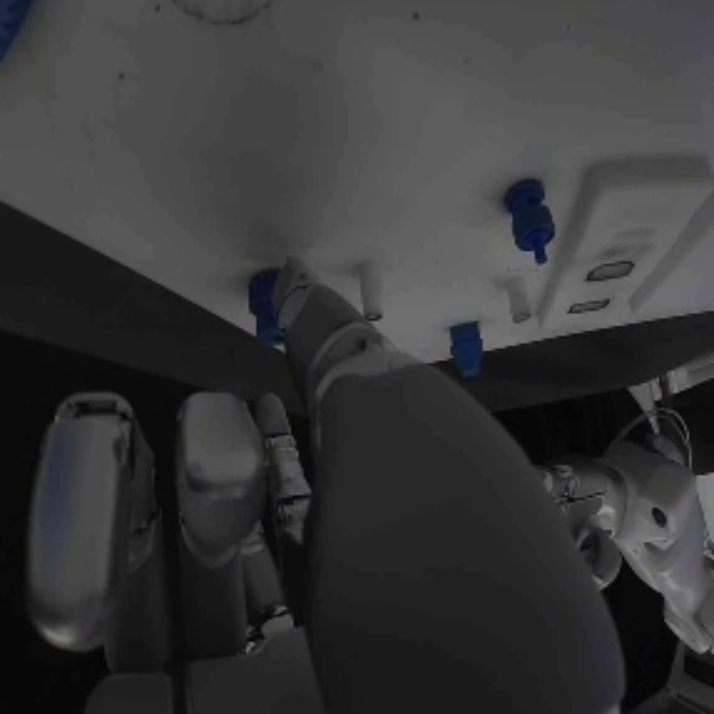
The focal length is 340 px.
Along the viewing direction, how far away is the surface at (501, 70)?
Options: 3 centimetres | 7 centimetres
7 centimetres
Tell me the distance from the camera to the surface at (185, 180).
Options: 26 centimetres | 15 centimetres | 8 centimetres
8 centimetres
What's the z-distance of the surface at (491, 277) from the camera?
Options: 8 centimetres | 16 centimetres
16 centimetres
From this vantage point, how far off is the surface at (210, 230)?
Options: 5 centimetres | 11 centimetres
11 centimetres
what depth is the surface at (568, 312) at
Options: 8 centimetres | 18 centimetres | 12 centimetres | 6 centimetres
18 centimetres
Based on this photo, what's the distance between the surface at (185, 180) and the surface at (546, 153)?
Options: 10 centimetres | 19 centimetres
10 centimetres
